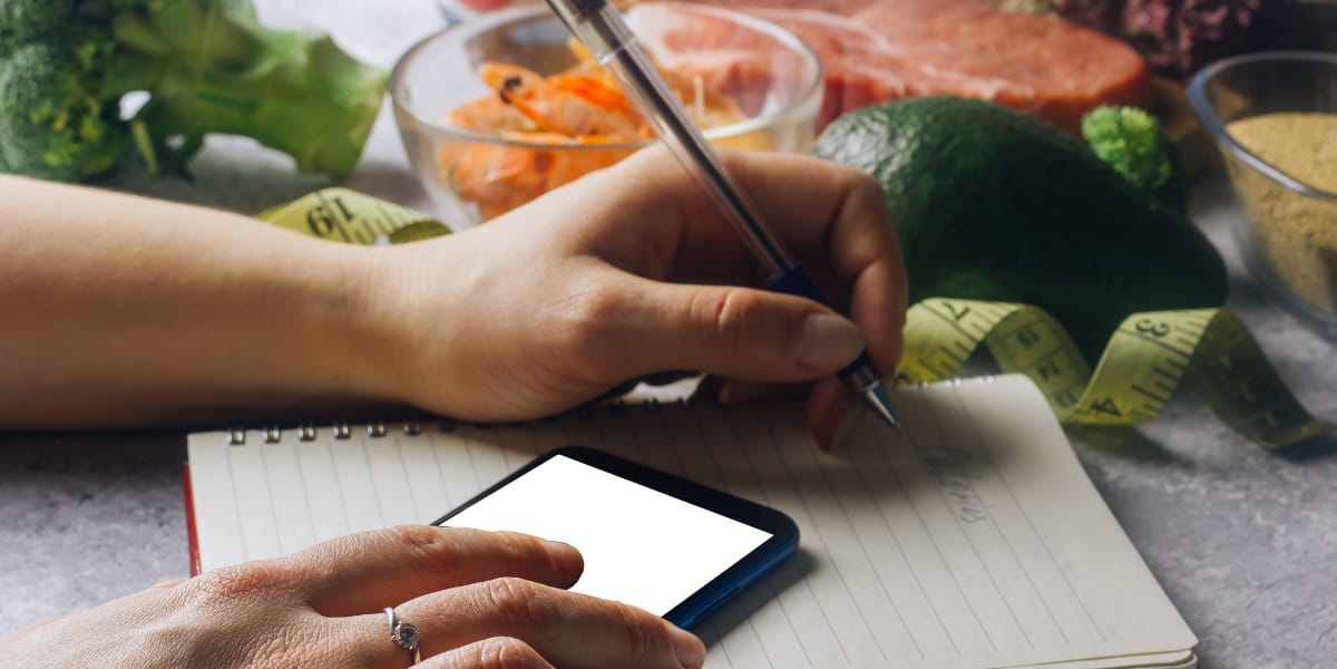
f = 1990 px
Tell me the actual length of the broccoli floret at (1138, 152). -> 38 mm
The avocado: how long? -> 115 mm
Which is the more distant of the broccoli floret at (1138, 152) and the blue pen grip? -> the broccoli floret
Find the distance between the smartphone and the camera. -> 430 mm
